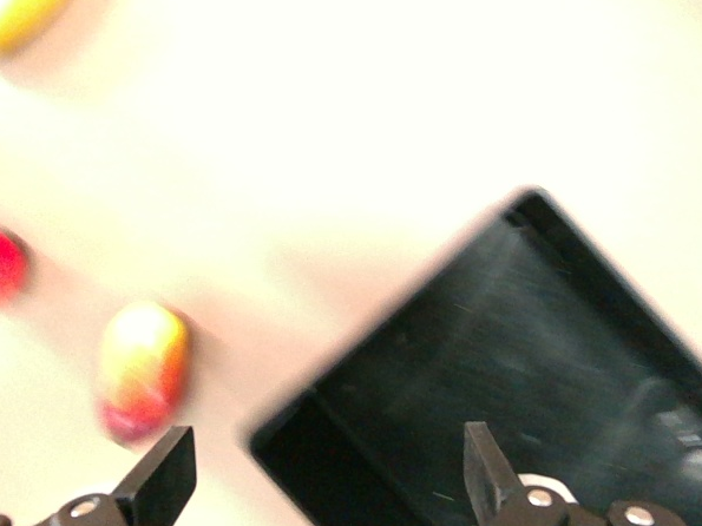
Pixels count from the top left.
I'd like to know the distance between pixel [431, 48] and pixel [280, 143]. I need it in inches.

5.4

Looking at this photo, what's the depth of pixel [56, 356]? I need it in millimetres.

440

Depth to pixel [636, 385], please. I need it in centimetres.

33.7

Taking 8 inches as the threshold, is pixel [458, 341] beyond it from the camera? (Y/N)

Y

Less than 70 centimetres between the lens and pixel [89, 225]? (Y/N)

Y

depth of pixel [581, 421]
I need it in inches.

13.7

